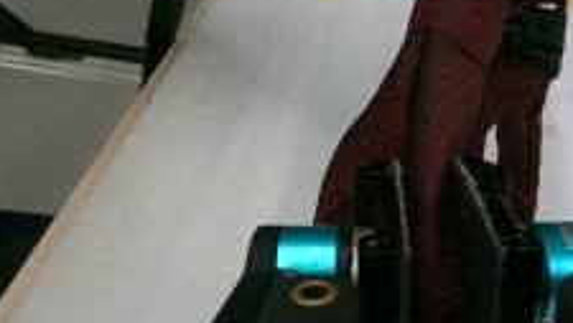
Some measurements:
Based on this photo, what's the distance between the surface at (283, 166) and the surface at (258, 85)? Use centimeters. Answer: 7.9 centimetres
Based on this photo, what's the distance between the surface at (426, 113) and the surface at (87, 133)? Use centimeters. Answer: 127.1 centimetres
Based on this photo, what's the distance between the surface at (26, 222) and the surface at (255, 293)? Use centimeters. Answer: 50.5 centimetres
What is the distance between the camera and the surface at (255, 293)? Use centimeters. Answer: 8.0 centimetres
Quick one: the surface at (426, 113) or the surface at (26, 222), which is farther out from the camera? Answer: The surface at (26, 222)
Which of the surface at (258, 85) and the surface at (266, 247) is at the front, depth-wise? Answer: The surface at (266, 247)
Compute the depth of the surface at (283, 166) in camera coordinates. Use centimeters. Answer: 30.0 centimetres
